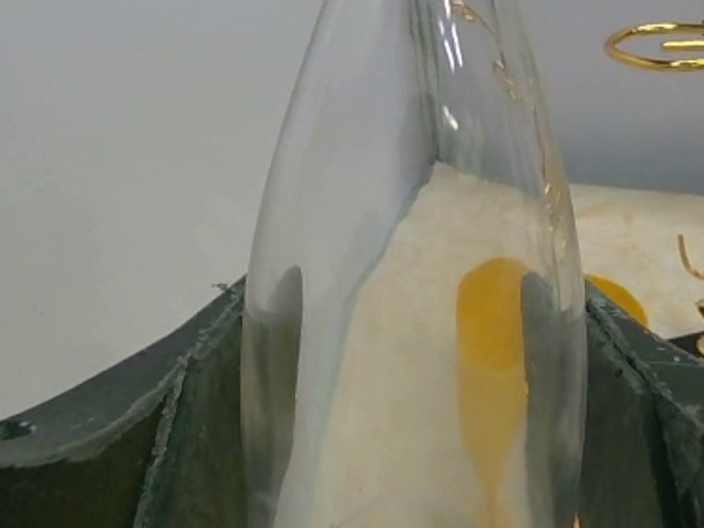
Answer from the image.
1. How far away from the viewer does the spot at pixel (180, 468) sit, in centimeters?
Along the camera's viewing axis, the spot at pixel (180, 468) is 9.2 centimeters out.
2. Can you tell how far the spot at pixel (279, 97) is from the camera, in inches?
The spot at pixel (279, 97) appears at a camera distance of 22.3 inches.
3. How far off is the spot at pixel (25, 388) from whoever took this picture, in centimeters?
The spot at pixel (25, 388) has a depth from the camera of 40.4 centimeters.
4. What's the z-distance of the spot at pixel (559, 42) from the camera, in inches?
Seen from the camera, the spot at pixel (559, 42) lies at a depth of 29.6 inches.
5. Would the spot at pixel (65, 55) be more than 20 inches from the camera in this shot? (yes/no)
no
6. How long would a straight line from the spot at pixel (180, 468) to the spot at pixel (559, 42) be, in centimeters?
The actual distance between the spot at pixel (180, 468) and the spot at pixel (559, 42) is close to 74.9 centimeters.
